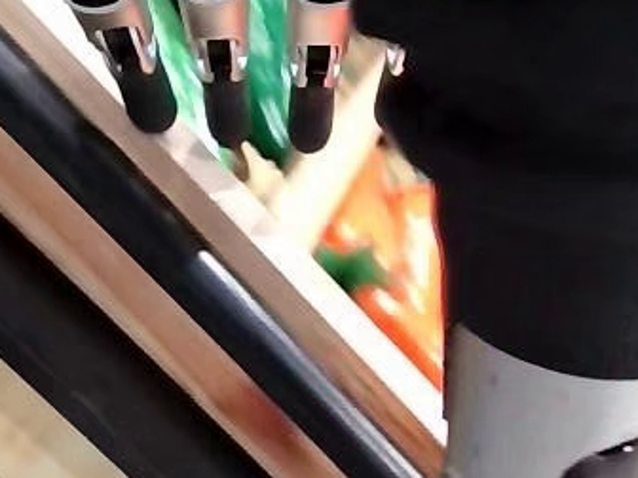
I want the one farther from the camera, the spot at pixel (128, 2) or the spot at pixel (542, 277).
The spot at pixel (128, 2)
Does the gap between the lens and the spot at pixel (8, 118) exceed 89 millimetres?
Yes
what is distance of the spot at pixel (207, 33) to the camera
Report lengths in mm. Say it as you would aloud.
One hundred fifty-one millimetres
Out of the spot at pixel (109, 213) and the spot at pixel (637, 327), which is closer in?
The spot at pixel (637, 327)
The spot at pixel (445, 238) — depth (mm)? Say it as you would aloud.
Seventy-eight millimetres
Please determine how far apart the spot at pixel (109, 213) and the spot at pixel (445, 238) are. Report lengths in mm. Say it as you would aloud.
One hundred fifteen millimetres
